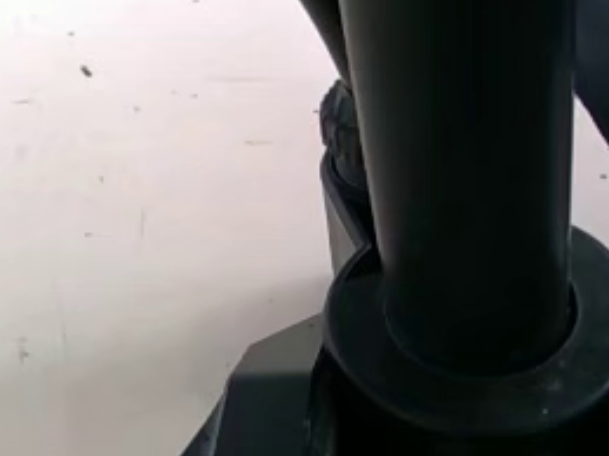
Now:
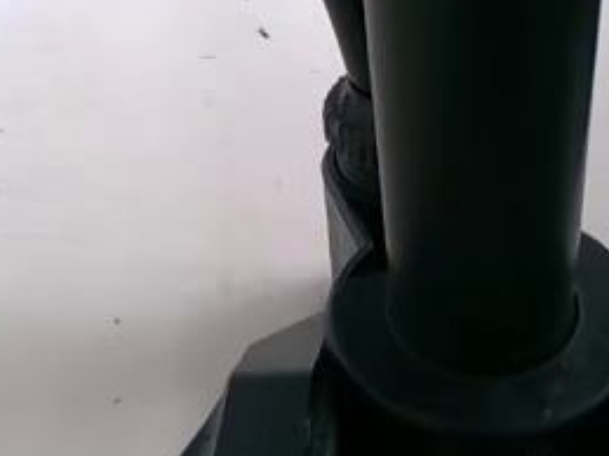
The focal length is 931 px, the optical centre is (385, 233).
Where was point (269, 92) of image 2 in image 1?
[86, 137]
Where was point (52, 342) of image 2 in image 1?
out of view
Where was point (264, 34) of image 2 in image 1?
[86, 73]
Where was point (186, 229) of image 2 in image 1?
out of view
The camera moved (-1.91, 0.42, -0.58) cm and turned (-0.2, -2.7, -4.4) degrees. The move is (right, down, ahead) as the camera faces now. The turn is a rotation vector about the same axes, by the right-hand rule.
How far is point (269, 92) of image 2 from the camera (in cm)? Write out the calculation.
Same point in image 1: (86, 137)
Lens distortion: small
Corrected for the turn = (86, 137) rotated by (0.2, 2.7, 4.4) degrees = (142, 114)
Disparity in x = 142 - 269 = -127 px
Pixels from centre = 142 - 385 = -243 px
Depth = (focal length × move right - pixels from centre × move ahead) / disparity = (931 × (-1.91) - (-243) × (-0.58)) / (-127) = (-1778.21 - 140.94) / (-127) = -1919.15 / (-127) = 15.1 cm
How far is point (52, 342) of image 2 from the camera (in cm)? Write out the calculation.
Same point in image 1: out of view, so can't triangulate
Estimated depth ≈ 11.1 cm
